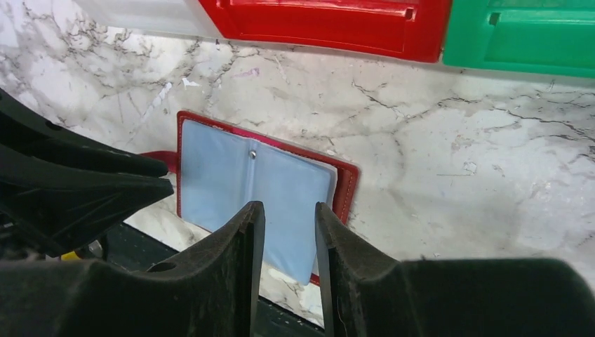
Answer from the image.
Prompt: I want to know how far the spot at pixel <182, 55> is from the camera. In cm, please. Round it.
Response: 24 cm

Prompt: I want to know how far the spot at pixel <210, 152> is from the camera. In cm, please. Round it.
Response: 24 cm

Prompt: I want to know how far the spot at pixel <378, 319> is from the camera. In cm, please. Round it.
Response: 5 cm

Prompt: I want to know how far the spot at pixel <311, 308> is from the camera. In cm, please. Round it.
Response: 25 cm

Prompt: I want to know how far the spot at pixel <210, 244> is from the camera. In cm, please. Round it.
Response: 9 cm

Prompt: I want to know how far the spot at pixel <131, 124> is from the camera. In cm, please. Round it.
Response: 29 cm

Prompt: how far is the spot at pixel <182, 55> from the spot at pixel <210, 152> in real life
In cm, please. Round it.
Response: 8 cm

